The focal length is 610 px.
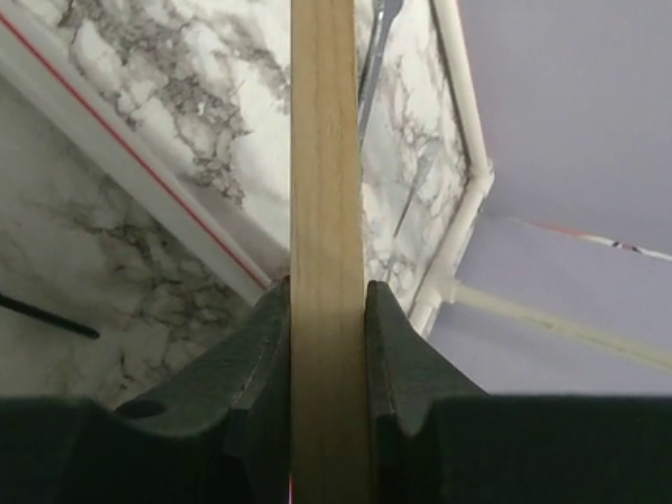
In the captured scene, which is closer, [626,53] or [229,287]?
[229,287]

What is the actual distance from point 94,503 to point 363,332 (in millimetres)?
81

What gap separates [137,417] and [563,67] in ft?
2.31

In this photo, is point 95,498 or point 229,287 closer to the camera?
point 95,498

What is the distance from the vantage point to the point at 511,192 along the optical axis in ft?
3.16

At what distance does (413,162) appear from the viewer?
0.71m

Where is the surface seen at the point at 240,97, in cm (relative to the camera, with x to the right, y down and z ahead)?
(-6.6, -10.8, 42.2)

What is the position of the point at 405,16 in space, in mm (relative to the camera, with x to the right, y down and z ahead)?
(70, -237, 596)

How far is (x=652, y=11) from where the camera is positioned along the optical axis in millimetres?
559

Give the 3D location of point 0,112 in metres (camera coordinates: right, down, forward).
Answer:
(-0.155, -0.064, 0.283)

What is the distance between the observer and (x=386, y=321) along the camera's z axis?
0.11 metres

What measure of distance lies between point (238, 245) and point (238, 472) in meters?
0.41

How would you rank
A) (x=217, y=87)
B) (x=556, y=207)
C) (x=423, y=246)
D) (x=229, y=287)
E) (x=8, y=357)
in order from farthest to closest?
(x=556, y=207)
(x=423, y=246)
(x=229, y=287)
(x=217, y=87)
(x=8, y=357)

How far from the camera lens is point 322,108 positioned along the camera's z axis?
13.0 centimetres

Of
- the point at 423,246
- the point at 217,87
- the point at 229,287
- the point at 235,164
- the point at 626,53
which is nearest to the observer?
the point at 217,87

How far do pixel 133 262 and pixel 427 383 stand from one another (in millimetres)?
328

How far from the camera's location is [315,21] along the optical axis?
13.2 cm

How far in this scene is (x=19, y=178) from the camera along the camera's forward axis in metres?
0.30

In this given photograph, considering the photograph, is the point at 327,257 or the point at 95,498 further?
the point at 327,257

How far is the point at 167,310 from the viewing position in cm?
42.0

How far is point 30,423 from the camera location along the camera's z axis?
0.03 metres

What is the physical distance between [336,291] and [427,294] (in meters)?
0.73

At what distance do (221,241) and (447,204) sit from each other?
0.51 m
